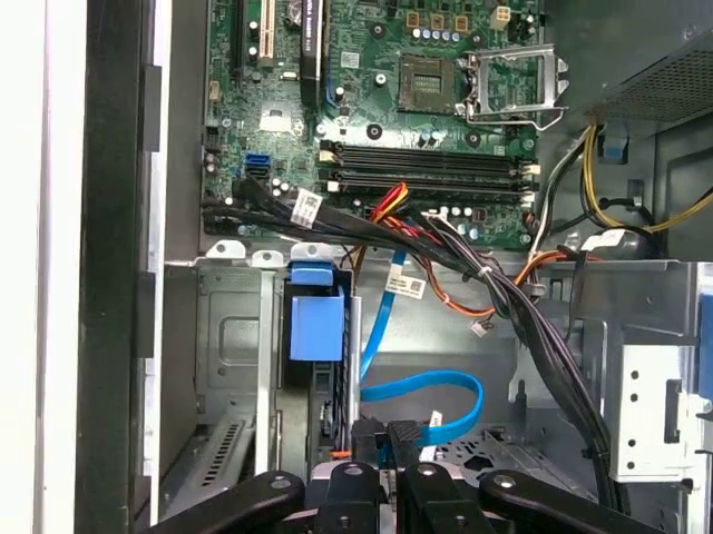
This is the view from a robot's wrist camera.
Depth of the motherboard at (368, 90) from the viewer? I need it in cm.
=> 32.1 cm
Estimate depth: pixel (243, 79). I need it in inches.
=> 12.2 in
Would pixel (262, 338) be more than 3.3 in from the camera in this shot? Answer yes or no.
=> yes
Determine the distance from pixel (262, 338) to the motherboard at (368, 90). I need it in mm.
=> 218 mm
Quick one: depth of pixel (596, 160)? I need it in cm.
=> 34.9 cm
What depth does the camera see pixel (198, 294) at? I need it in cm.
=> 32.2 cm
